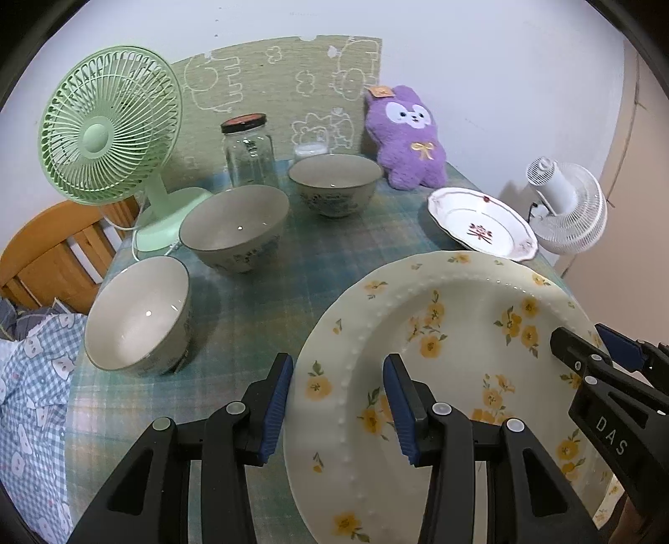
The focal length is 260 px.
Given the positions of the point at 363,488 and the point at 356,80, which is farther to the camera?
the point at 356,80

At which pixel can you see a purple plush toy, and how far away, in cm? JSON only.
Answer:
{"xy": [407, 140], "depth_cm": 36.6}

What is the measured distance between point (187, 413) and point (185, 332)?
2.99 inches

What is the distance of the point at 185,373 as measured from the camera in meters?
0.207

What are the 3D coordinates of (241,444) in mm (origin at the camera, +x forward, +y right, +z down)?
(63, -29, 45)

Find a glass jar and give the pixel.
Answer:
(248, 153)

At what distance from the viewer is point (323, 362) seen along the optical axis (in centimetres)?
11.2

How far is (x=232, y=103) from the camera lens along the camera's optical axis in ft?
1.158

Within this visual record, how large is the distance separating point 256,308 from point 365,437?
0.618 ft

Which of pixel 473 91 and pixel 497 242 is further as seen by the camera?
pixel 473 91

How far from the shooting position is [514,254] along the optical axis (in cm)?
28.6

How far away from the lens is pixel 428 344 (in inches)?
5.53

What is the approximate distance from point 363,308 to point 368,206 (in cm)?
28.3

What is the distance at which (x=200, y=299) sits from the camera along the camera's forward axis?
0.867 ft

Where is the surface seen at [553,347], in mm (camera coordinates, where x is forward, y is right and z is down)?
(119, 138, 36)

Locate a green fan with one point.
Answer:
(108, 126)

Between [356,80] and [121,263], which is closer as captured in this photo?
[121,263]

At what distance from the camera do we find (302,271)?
0.289m

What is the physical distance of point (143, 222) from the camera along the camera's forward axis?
34.4 cm

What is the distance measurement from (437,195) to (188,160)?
0.475 meters
